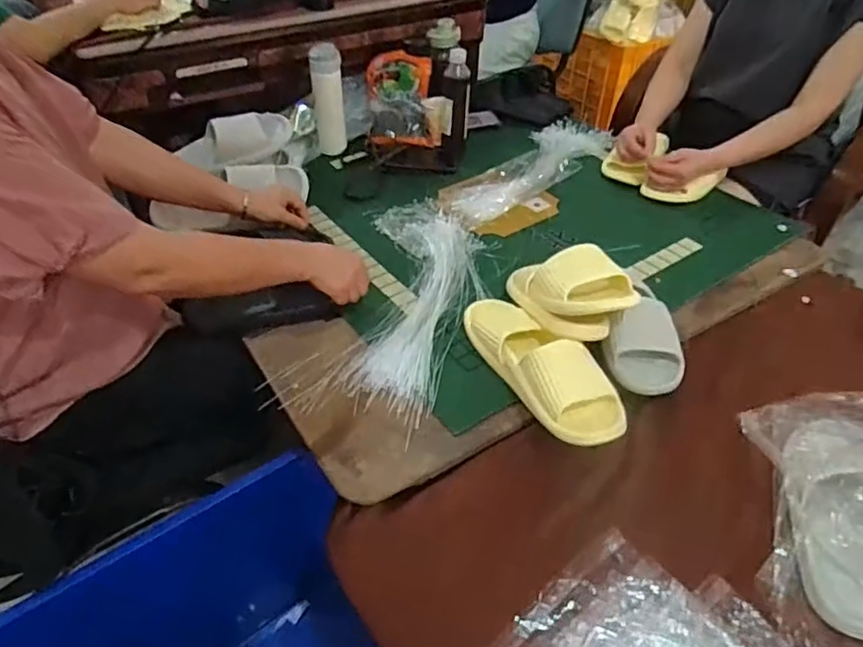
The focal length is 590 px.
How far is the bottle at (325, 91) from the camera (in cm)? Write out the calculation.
Endpoints: (323, 41), (332, 155)
Real size ≈ 25.4 cm
Apparent size = √((332 - 323)² + (155 - 41)²) = 114 px
Distance = focal length × real size / apparent size = 590 × 25.4 / 114 = 131.5 cm
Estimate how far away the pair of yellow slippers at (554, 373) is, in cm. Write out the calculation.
Endpoints: (487, 299), (612, 441)
Real size ≈ 25.0 cm
Apparent size = √((612 - 487)² + (441 - 299)²) = 189 px
Distance = focal length × real size / apparent size = 590 × 25.0 / 189 = 78.0 cm
